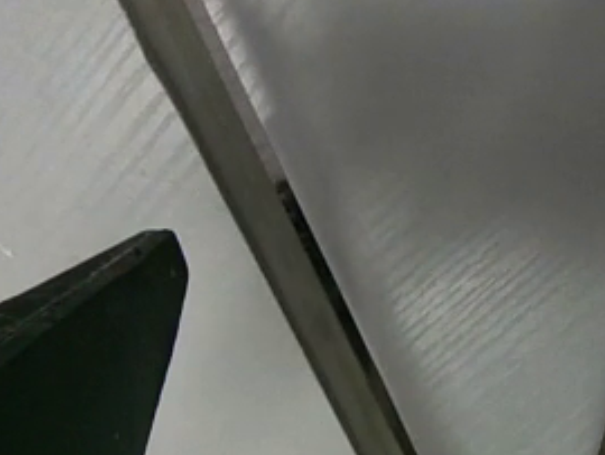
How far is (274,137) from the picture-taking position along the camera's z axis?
16.5 cm

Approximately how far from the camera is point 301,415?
0.190 meters

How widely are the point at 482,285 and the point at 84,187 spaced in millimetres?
79

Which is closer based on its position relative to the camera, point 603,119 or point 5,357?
point 5,357

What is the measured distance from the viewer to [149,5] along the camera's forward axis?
0.160m

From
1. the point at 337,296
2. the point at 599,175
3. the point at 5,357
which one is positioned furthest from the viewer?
the point at 337,296

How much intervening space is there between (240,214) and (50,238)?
0.040m

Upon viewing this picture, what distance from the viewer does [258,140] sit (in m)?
0.166

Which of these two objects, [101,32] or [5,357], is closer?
[5,357]

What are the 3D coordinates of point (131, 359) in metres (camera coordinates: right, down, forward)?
(-0.024, 0.019, 0.136)

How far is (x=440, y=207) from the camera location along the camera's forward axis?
0.537ft

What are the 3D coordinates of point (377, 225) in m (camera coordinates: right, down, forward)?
(0.014, -0.001, 0.168)

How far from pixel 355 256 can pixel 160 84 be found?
0.159ft

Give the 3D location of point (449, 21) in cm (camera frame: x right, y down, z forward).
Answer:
(2.5, -3.6, 14.9)

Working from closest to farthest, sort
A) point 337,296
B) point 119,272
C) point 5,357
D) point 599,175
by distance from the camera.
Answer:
1. point 5,357
2. point 119,272
3. point 599,175
4. point 337,296

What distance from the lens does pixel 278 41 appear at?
157 millimetres

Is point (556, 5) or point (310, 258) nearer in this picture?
point (556, 5)

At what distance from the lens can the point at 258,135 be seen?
0.166 metres

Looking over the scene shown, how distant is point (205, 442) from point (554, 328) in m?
0.079

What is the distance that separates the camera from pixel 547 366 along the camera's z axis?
0.172 m

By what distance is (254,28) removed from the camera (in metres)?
0.157

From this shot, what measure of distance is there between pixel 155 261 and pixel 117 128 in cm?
3.7

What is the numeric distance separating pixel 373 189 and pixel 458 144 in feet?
0.060
